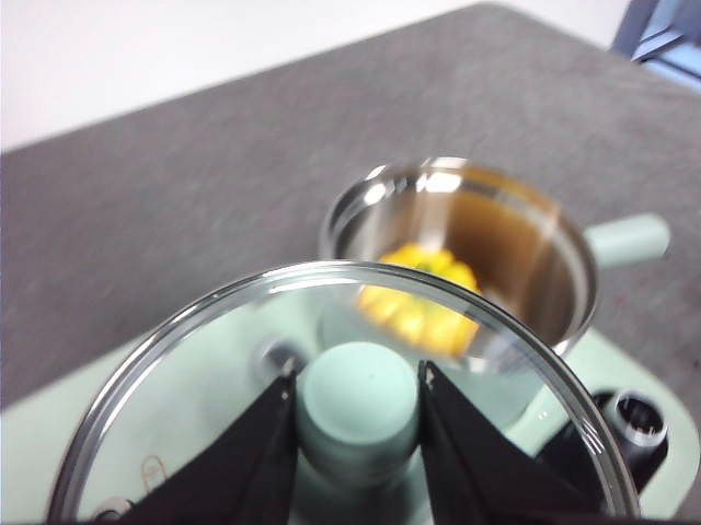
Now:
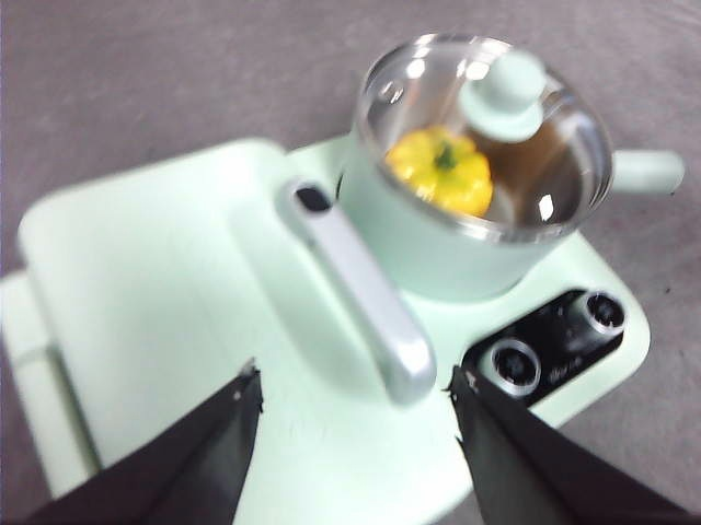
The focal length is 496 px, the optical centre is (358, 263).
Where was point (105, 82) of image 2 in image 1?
[71, 261]
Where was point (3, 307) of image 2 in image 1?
out of view
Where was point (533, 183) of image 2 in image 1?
[528, 282]
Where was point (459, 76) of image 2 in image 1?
[420, 190]
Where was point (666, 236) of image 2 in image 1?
[677, 303]
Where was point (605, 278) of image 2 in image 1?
[629, 371]
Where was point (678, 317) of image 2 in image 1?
out of view
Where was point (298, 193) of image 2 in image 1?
[271, 359]
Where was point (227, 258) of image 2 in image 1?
hidden
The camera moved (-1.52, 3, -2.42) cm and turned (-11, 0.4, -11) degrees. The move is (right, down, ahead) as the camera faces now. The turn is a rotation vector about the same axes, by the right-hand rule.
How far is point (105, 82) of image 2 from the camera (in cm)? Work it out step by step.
Match in image 1: (71, 261)
Lens distortion: small
Corrected for the turn = (71, 261) rotated by (11, -0.4, 11) degrees = (73, 107)
Parallax in x = 73 − 105 = -32 px
Pixels from centre = 73 − 358 = -285 px
Depth = (focal length × move right − pixels from centre × move ahead) / parallax = (496 × (-1.52) − (-285) × (-2.42)) / (-32) = (-753.92 − 689.7) / (-32) = -1443.62 / (-32) = 45.1 cm
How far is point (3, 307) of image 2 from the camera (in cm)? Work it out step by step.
Match in image 1: out of view, so can't triangulate
Estimated depth ≈ 25.8 cm
